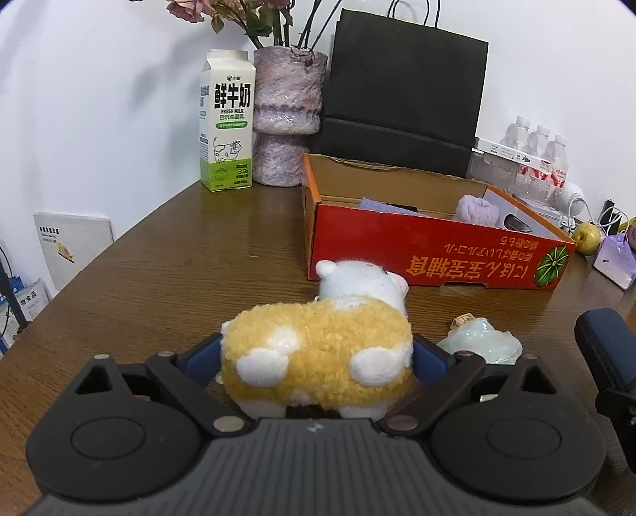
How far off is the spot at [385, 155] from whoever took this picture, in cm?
About 45.0 cm.
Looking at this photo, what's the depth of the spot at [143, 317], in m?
0.194 m.
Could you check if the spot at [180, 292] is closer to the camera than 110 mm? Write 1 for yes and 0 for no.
0
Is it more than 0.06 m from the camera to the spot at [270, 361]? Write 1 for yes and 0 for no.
1
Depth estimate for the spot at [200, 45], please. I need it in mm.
The spot at [200, 45] sits about 454 mm away.
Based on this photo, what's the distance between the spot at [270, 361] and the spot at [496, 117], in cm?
~64.6 cm
